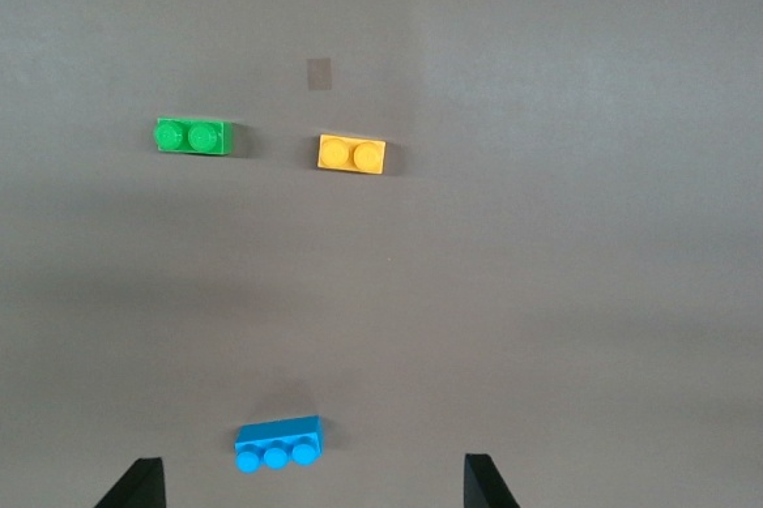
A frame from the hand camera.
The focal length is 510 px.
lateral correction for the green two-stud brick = left
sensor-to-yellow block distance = 476 millimetres
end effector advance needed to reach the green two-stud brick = 319 millimetres
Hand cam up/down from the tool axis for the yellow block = up
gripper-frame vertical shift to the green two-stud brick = up: 164 millimetres
